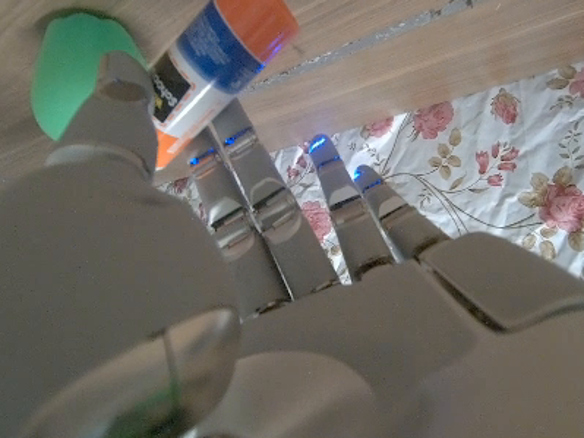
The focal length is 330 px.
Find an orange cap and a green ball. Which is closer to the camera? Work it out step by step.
Orange cap: pixel (252, 6), depth: about 10.5 cm
Green ball: pixel (85, 35), depth: about 19.0 cm
Depths: 10.5 < 19.0
Closer to the camera: orange cap
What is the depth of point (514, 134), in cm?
45.8
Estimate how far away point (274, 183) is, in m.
0.128
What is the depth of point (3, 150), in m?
0.391
